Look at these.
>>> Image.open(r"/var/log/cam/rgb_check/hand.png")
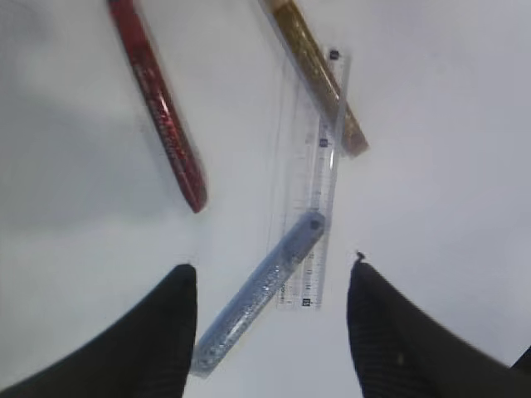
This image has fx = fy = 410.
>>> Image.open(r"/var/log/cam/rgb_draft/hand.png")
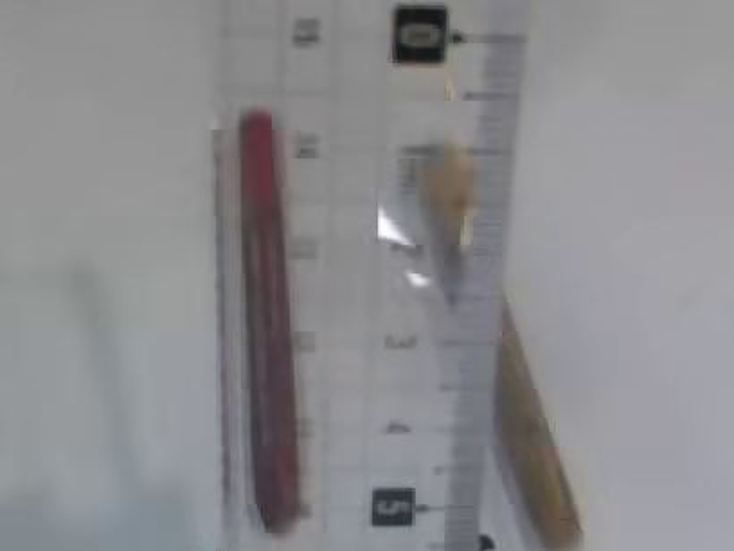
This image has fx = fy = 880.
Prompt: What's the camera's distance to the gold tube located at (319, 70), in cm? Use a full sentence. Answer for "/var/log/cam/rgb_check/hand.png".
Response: The depth of the gold tube located at (319, 70) is 23.5 cm.

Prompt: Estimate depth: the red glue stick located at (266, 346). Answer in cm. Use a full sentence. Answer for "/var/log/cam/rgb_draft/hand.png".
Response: The distance from the camera to the red glue stick located at (266, 346) is 10.4 cm.

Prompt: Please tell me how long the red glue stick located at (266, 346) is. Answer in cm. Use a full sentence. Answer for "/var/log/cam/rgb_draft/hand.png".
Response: At its longest, the red glue stick located at (266, 346) measures roughly 5.1 cm.

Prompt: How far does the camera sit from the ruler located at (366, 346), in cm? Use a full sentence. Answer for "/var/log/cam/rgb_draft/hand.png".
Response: The ruler located at (366, 346) is at a depth of 10.2 cm.

